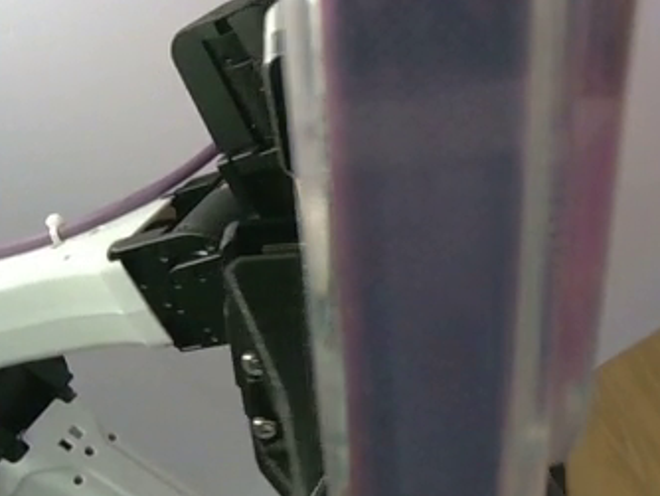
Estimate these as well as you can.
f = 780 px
Now find how far pixel (26, 64) is from pixel (137, 238). Report lengths in meters.
Answer: Roughly 0.433 m.
Depth reading at pixel (26, 64), in meters?
Answer: Roughly 0.711 m.
What's the depth of pixel (137, 238) in this frame, in meters?
Answer: Roughly 0.351 m.
Which has the larger distance to the camera, pixel (176, 301) or pixel (147, 151)?
Answer: Pixel (147, 151).
Estimate how far from the lens pixel (72, 121) is. Report lengths in meters.
Answer: Roughly 0.730 m.
